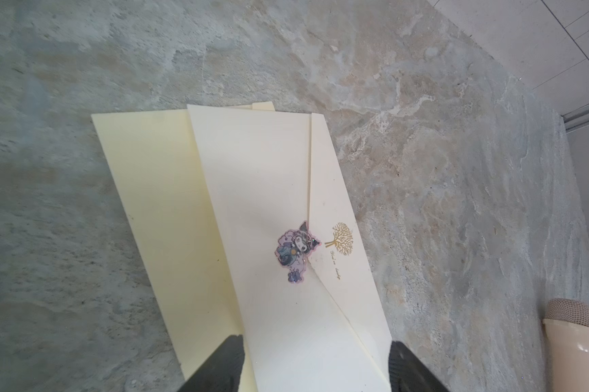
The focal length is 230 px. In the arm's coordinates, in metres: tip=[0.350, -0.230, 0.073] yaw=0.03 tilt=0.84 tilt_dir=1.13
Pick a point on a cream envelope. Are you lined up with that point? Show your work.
Cream envelope: at (282, 210)
Going straight down, the gripper lands at: (270, 325)
Offset right in the picture ≈ 0.006 m
Offset up in the picture ≈ 0.072 m
Picture right, in the arm's axes = (cos(yaw), sin(yaw)) = (cos(0.03), sin(0.03)) = (1.000, 0.030)
Picture up, in the arm's axes = (-sin(yaw), cos(yaw)) = (-0.030, 1.000)
Move = offset right · picture right + offset up · picture up = 0.006 · (1.000, 0.030) + 0.072 · (-0.030, 1.000) = (0.004, 0.072) m
Goal = tip + move = (0.350, -0.230) + (0.004, 0.072) = (0.354, -0.158) m
Distance to move = √(0.004² + 0.072²) = 0.072 m
Lined up (within 0.02 m)? 0.072 ≥ 0.02, so no
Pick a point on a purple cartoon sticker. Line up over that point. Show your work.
Purple cartoon sticker: at (294, 251)
Going straight down, the gripper lands at: (270, 325)
Offset right in the picture ≈ 0.016 m
Offset up in the picture ≈ 0.044 m
Picture right, in the arm's axes = (cos(yaw), sin(yaw)) = (cos(0.03), sin(0.03)) = (1.000, 0.030)
Picture up, in the arm's axes = (-sin(yaw), cos(yaw)) = (-0.030, 1.000)
Move = offset right · picture right + offset up · picture up = 0.016 · (1.000, 0.030) + 0.044 · (-0.030, 1.000) = (0.015, 0.044) m
Goal = tip + move = (0.350, -0.230) + (0.015, 0.044) = (0.365, -0.186) m
Distance to move = √(0.015² + 0.044²) = 0.046 m
Lined up to begin with (within 0.02 m)? 0.046 ≥ 0.02, so no
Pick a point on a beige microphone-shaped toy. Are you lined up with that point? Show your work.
Beige microphone-shaped toy: at (570, 338)
Going straight down, the gripper lands at: (270, 325)
Offset right in the picture ≈ 0.365 m
Offset up in the picture ≈ -0.038 m
Picture right, in the arm's axes = (cos(yaw), sin(yaw)) = (cos(0.03), sin(0.03)) = (1.000, 0.030)
Picture up, in the arm's axes = (-sin(yaw), cos(yaw)) = (-0.030, 1.000)
Move = offset right · picture right + offset up · picture up = 0.365 · (1.000, 0.030) + (-0.038) · (-0.030, 1.000) = (0.366, -0.027) m
Goal = tip + move = (0.350, -0.230) + (0.366, -0.027) = (0.716, -0.257) m
Distance to move = √(0.366² + (-0.027)²) = 0.367 m
Lined up (within 0.02 m)? 0.367 ≥ 0.02, so no
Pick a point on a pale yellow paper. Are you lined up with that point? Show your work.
Pale yellow paper: at (152, 183)
Going straight down, the gripper lands at: (270, 325)
Offset right in the picture ≈ -0.074 m
Offset up in the picture ≈ 0.076 m
Picture right, in the arm's axes = (cos(yaw), sin(yaw)) = (cos(0.03), sin(0.03)) = (1.000, 0.030)
Picture up, in the arm's axes = (-sin(yaw), cos(yaw)) = (-0.030, 1.000)
Move = offset right · picture right + offset up · picture up = -0.074 · (1.000, 0.030) + 0.076 · (-0.030, 1.000) = (-0.076, 0.074) m
Goal = tip + move = (0.350, -0.230) + (-0.076, 0.074) = (0.274, -0.156) m
Distance to move = √((-0.076)² + 0.074²) = 0.106 m
Lined up (within 0.02 m)? 0.106 ≥ 0.02, so no
